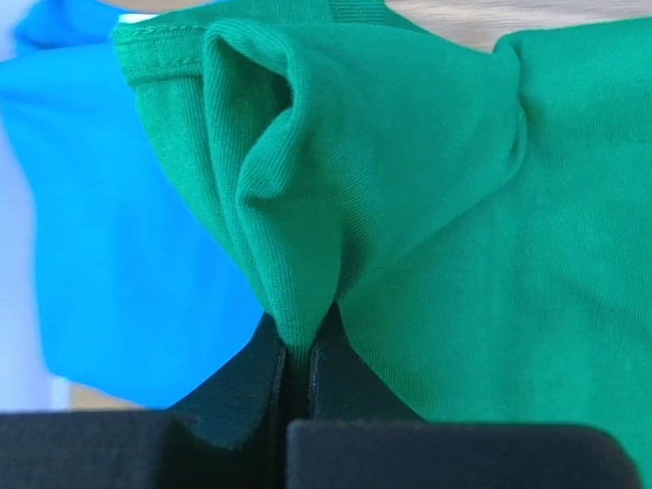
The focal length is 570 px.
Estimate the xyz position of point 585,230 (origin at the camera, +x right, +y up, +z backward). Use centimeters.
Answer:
(9.1, 0.5, -19.6)

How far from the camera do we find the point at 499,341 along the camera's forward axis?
0.661ft

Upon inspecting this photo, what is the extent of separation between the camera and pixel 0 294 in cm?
37.5

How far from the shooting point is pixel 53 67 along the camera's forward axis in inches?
11.72

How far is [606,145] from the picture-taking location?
0.193 metres

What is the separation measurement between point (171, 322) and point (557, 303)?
180 millimetres

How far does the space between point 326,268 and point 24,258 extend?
33.9cm

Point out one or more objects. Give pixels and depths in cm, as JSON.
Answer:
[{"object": "green t-shirt", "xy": [622, 247], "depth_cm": 19.2}, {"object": "teal-blue t-shirt", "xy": [112, 247], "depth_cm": 30.5}]

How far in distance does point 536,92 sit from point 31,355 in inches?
14.66

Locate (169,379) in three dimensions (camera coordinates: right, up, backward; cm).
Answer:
(-7.9, -6.9, -28.9)

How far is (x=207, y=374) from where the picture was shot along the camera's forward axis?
0.886 feet

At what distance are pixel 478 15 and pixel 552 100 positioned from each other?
56 mm

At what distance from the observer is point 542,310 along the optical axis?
0.661 ft

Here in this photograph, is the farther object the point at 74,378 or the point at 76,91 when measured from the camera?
the point at 74,378

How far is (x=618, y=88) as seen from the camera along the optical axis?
7.33 inches

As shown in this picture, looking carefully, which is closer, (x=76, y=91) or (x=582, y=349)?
(x=582, y=349)

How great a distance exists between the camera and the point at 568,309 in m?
0.200
